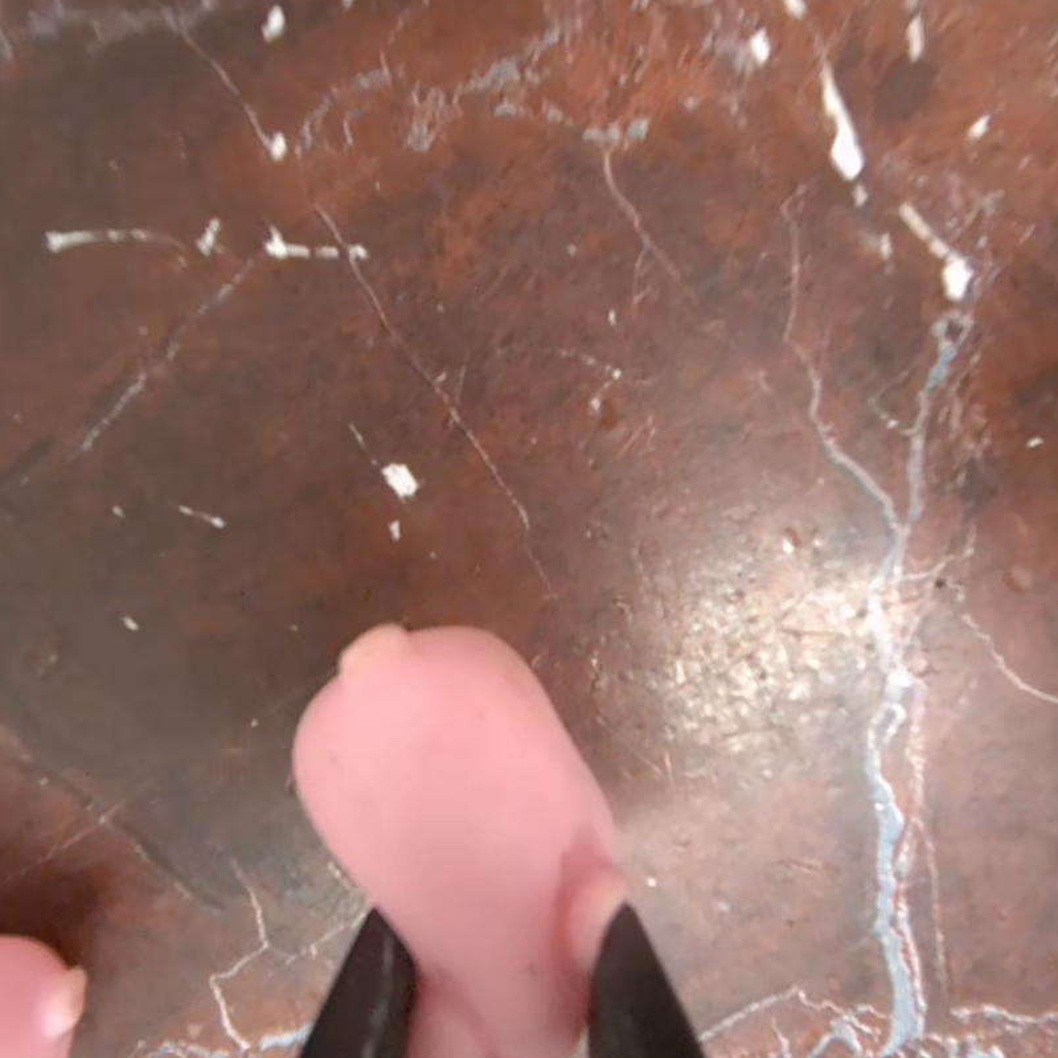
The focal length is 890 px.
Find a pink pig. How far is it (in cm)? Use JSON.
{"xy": [448, 791], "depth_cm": 8.5}
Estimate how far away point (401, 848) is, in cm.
8.4
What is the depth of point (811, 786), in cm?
13.4
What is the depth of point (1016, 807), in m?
0.134
